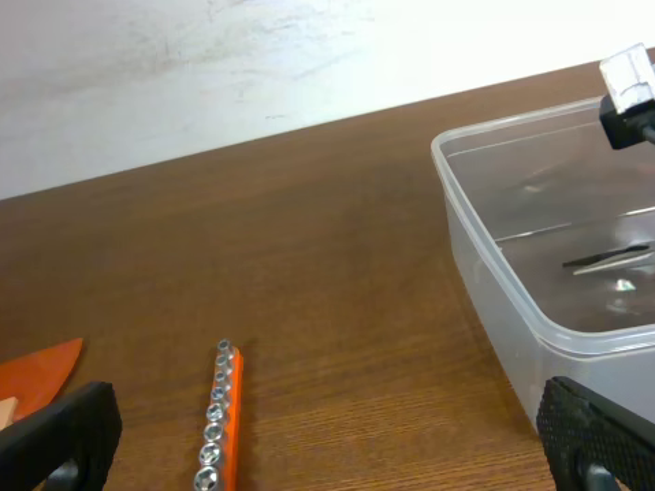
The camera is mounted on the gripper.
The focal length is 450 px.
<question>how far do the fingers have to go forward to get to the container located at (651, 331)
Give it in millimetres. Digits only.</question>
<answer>63</answer>
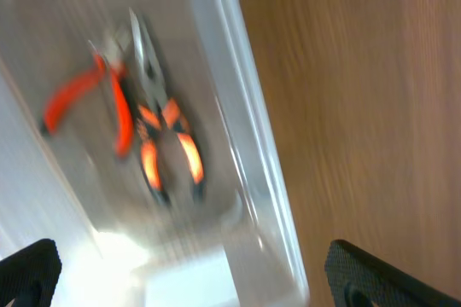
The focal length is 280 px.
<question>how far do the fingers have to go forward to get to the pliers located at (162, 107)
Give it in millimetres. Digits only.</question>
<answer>169</answer>
